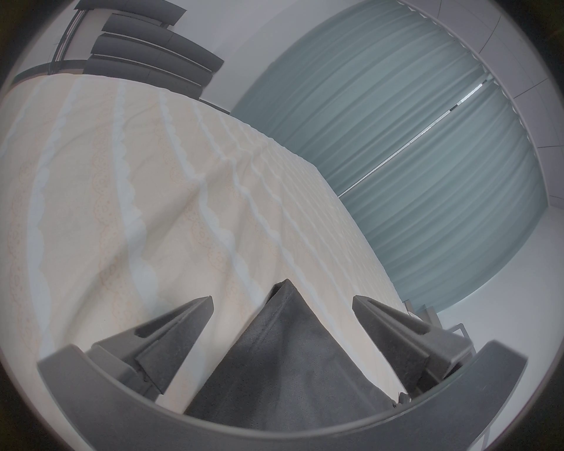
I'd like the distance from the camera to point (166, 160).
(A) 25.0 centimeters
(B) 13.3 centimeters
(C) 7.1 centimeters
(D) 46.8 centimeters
(B) 13.3 centimeters
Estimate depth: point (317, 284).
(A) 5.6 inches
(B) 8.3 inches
(B) 8.3 inches
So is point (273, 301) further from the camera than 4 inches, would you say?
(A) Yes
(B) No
(A) Yes
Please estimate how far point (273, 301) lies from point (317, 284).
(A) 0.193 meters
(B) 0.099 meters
(B) 0.099 meters
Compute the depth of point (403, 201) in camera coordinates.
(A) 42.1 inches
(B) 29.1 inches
(A) 42.1 inches
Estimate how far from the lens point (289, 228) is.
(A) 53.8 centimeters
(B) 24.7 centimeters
(B) 24.7 centimeters
